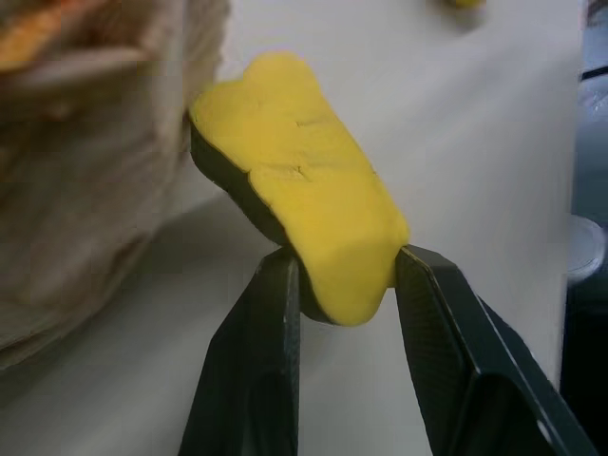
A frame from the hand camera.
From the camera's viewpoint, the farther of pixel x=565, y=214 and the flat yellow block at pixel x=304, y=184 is pixel x=565, y=214.
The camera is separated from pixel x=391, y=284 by 10.0 cm.
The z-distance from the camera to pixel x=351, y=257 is 9.7 cm.
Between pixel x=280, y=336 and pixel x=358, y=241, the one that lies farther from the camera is pixel x=358, y=241.
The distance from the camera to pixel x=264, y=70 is 12.1 cm.
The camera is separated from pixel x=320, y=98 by 12.2 cm.
